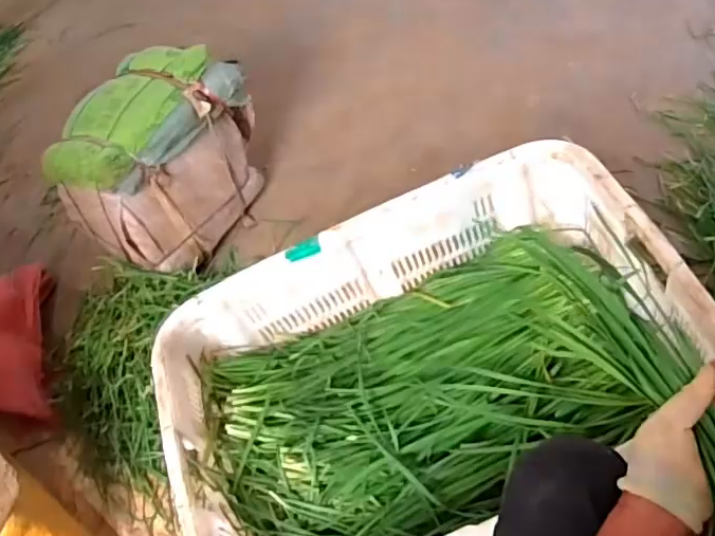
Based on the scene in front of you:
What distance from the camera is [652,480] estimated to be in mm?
425

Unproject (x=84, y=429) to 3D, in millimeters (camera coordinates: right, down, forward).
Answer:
(-628, 331, 1322)

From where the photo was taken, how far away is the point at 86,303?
1.51m

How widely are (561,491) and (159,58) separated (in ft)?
3.95

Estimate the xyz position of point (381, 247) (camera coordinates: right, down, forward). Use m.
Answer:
(0.034, -0.029, 0.940)

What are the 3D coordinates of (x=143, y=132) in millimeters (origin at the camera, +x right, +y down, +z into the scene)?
(-455, -269, 1270)

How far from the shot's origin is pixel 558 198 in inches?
36.80

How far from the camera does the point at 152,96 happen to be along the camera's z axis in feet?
4.21

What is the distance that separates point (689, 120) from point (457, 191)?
2.321ft

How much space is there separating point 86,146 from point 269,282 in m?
0.63

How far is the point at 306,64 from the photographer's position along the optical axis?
1817 mm

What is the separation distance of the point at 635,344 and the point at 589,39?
4.217 feet

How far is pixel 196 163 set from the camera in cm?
136.0

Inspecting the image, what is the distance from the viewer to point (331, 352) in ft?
3.09

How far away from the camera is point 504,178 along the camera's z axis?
2.922ft

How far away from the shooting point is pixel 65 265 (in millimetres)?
1684
